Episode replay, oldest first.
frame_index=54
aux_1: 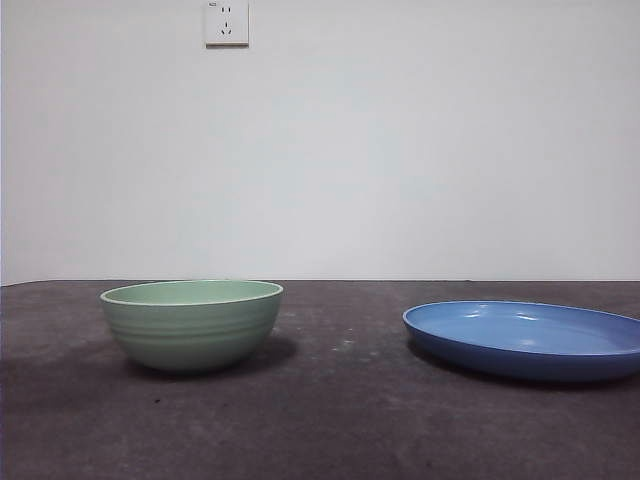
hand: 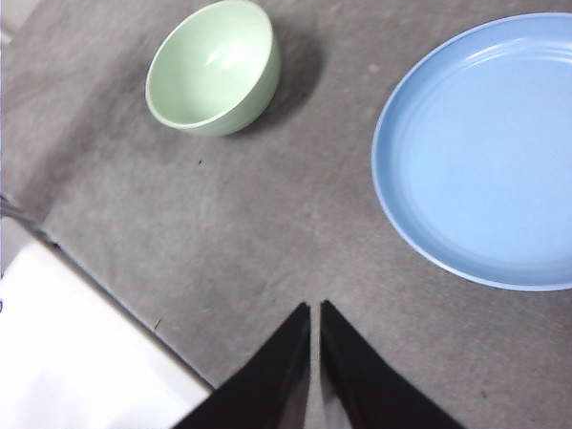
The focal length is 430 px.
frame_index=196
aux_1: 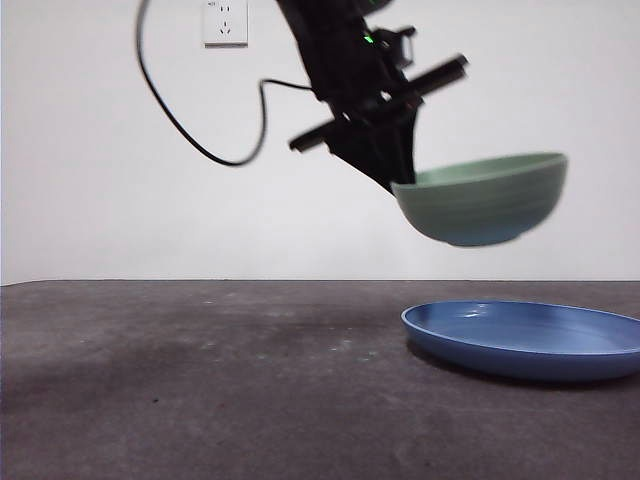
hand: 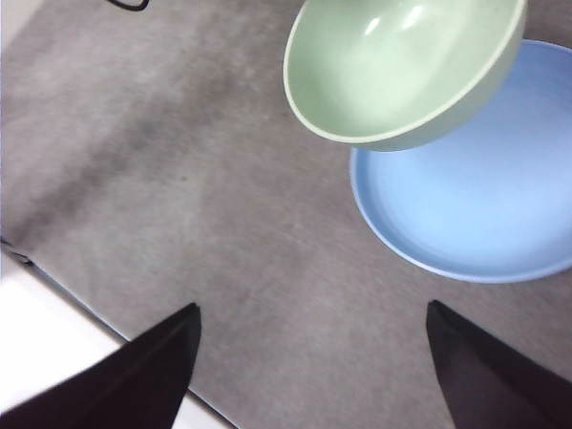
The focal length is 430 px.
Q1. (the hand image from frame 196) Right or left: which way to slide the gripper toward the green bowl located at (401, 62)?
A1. right

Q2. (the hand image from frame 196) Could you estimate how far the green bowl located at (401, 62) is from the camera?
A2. 28.2 centimeters

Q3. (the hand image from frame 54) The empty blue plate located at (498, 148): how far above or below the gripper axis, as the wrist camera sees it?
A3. up 0.2 centimeters

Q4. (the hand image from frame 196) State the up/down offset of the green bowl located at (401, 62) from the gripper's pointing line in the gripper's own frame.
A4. up 6.2 centimeters

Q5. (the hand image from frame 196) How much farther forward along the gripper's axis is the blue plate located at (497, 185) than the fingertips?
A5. 20.6 centimeters

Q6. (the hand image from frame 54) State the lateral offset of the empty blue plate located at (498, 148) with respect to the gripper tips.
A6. right 13.4 centimeters

